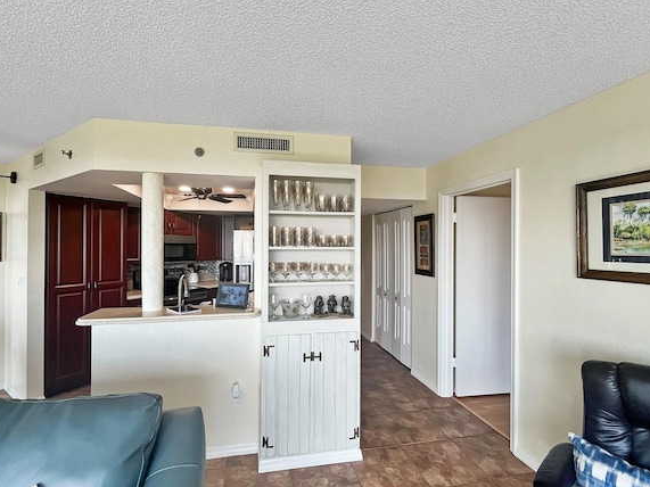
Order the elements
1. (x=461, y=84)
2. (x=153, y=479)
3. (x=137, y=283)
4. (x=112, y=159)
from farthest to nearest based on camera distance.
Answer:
1. (x=137, y=283)
2. (x=112, y=159)
3. (x=461, y=84)
4. (x=153, y=479)

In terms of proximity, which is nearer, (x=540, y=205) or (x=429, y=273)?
(x=540, y=205)

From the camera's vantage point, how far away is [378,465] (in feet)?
7.95

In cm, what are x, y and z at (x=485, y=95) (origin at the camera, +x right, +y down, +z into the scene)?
(94, -88, 198)

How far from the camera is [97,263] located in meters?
3.65

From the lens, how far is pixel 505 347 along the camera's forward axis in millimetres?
3674

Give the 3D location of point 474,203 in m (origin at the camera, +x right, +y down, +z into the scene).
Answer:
(1.56, -0.43, 3.54)

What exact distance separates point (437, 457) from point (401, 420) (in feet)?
1.80

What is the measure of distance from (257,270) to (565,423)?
7.56 ft

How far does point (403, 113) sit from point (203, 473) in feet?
7.30

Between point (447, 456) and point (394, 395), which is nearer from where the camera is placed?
point (447, 456)

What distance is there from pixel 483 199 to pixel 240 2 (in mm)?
3122

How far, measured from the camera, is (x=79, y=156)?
2.37 metres

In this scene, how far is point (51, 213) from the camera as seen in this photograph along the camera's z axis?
3251 mm

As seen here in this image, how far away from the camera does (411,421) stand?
9.99 ft

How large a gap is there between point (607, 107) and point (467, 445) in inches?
99.7

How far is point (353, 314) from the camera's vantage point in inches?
103

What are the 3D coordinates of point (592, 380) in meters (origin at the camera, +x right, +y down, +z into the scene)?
(1.21, 0.62, 1.59)

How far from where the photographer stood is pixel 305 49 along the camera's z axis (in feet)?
4.83

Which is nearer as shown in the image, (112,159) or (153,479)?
(153,479)

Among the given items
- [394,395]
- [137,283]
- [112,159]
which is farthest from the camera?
[137,283]

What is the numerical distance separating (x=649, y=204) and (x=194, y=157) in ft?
8.97

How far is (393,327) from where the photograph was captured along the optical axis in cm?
477
